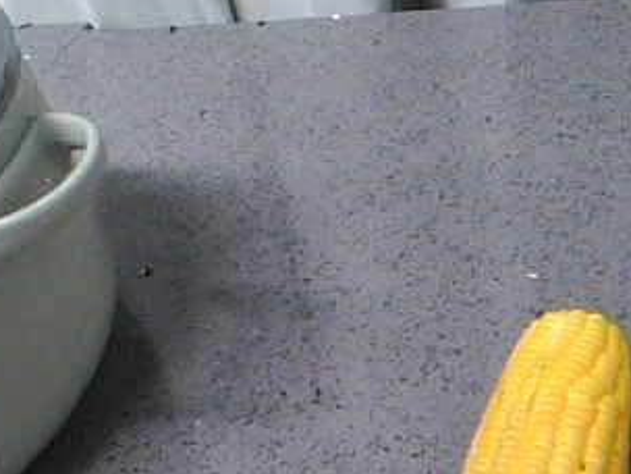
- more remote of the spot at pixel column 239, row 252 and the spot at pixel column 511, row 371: spot at pixel column 239, row 252
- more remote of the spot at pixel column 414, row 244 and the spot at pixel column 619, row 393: spot at pixel column 414, row 244
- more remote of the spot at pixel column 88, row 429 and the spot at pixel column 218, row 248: spot at pixel column 218, row 248
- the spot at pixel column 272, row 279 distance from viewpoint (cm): 46.5
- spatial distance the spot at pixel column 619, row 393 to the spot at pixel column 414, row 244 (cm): 15.2
